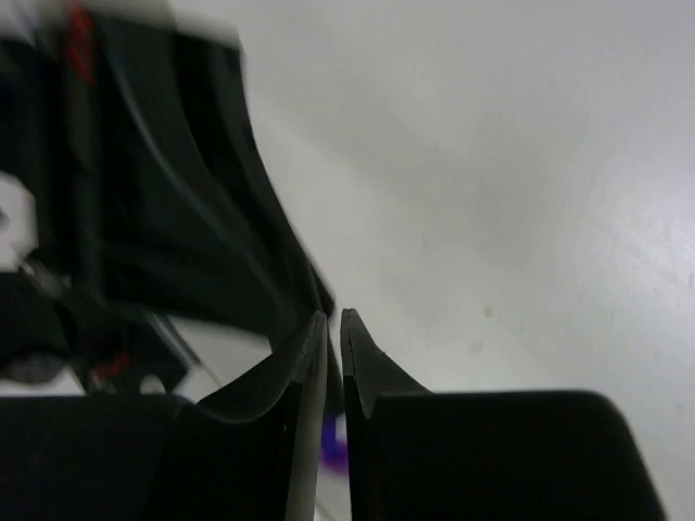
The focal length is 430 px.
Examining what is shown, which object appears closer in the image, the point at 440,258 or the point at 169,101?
the point at 169,101

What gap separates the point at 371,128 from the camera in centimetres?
36.8

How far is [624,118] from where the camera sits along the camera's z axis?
11.78 inches

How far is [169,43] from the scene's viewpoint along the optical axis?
135 millimetres

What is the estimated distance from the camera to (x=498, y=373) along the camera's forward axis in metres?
0.312

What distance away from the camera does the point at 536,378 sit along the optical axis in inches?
11.90

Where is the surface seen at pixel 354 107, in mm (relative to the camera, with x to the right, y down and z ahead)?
(4, -137, 376)

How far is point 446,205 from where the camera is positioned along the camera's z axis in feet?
1.108

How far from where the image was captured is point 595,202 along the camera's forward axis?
0.986ft

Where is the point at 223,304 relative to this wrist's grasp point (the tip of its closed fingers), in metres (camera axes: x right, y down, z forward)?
(-0.044, -0.003, 0.019)

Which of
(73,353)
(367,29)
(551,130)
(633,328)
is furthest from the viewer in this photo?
(367,29)

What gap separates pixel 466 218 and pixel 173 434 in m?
0.311

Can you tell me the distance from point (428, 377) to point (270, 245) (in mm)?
101

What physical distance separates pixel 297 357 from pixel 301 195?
286 millimetres

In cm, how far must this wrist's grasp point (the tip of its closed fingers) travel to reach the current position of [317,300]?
3.0

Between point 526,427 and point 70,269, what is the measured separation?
175 millimetres

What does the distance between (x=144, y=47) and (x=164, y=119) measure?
2.2 cm

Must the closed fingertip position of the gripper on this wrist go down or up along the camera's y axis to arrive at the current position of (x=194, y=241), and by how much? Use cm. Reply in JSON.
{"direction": "up", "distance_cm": 2.7}

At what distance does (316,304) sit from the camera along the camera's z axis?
6.93 inches

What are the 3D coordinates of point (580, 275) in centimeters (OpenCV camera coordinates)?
(16.2, 0.8, 29.9)

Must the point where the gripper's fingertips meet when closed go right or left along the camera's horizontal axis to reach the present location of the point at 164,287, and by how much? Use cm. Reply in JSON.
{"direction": "left", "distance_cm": 6.8}

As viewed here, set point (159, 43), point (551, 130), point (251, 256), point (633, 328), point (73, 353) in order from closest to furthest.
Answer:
point (159, 43)
point (251, 256)
point (633, 328)
point (551, 130)
point (73, 353)

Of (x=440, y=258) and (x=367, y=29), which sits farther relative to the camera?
(x=367, y=29)

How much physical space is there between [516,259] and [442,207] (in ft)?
0.225

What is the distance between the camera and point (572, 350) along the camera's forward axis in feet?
0.971

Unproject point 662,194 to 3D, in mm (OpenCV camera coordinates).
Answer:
(211, -46, 286)
